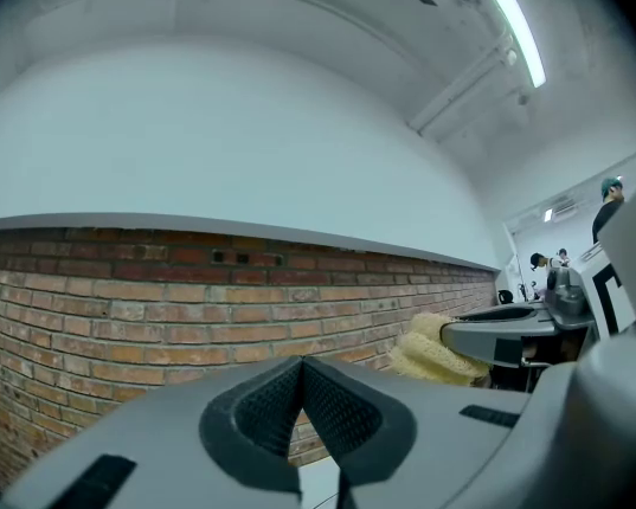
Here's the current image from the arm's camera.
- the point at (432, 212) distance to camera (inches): 40.0
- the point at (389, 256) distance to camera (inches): 34.2
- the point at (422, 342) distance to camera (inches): 5.9
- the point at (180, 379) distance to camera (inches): 12.8
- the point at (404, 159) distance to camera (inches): 42.2
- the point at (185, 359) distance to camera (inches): 13.9
